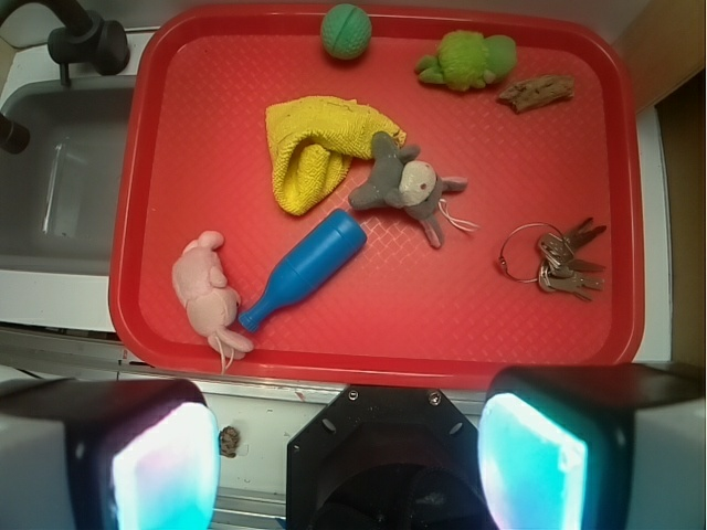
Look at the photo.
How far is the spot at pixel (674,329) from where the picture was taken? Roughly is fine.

11 in

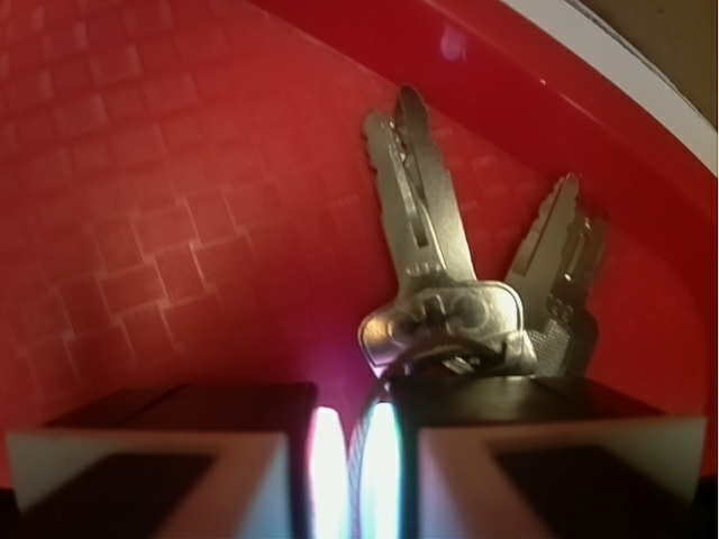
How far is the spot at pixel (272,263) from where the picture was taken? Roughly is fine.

3 in

